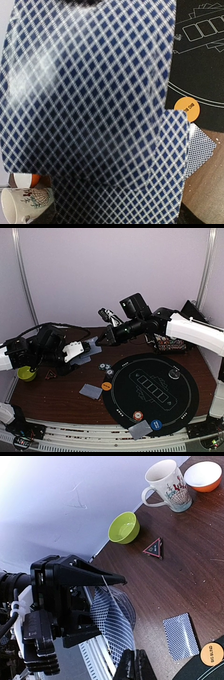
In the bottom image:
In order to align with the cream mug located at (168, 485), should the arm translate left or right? Right.
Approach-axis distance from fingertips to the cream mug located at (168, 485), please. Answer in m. 0.347 m.
